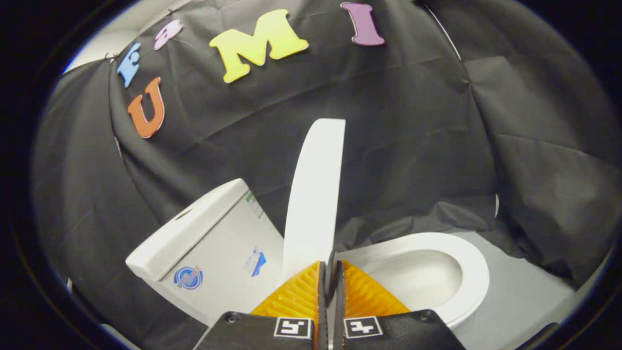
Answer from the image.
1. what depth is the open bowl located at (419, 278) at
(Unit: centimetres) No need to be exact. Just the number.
41
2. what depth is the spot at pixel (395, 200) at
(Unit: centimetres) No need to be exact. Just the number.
103
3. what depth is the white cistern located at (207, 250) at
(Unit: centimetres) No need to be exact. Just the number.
29
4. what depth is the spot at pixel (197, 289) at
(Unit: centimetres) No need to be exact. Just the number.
22
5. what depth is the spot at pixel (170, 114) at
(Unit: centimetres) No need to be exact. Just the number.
85
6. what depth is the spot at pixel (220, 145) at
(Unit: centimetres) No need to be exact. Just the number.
92
